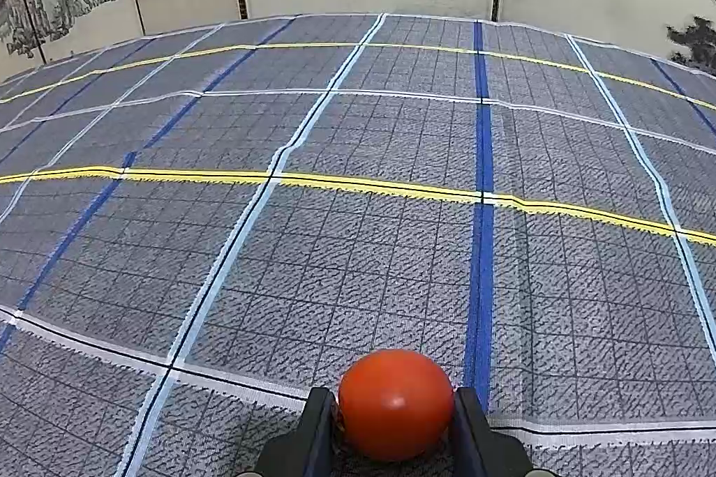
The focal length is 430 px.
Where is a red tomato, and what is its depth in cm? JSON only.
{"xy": [393, 396], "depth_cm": 10.2}
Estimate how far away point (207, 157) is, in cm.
22.1
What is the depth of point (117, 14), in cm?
85.5
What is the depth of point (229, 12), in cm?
71.8
